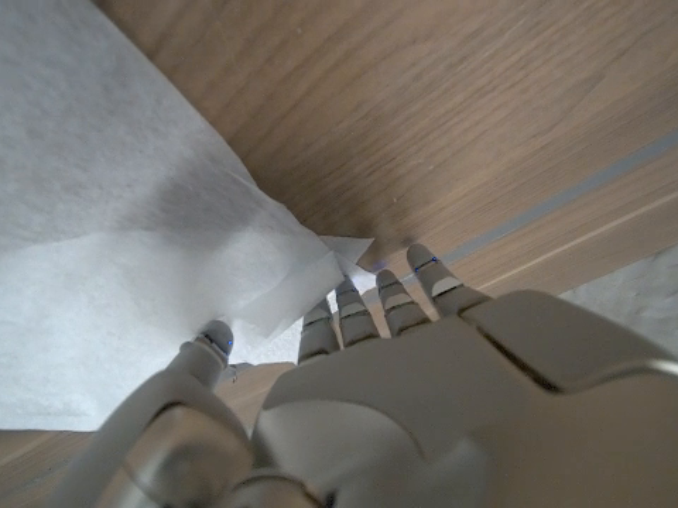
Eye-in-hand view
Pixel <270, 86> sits 10.6 cm from the camera.
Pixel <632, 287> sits 41.6 cm from the camera.
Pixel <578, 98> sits 15.9 cm from the camera.
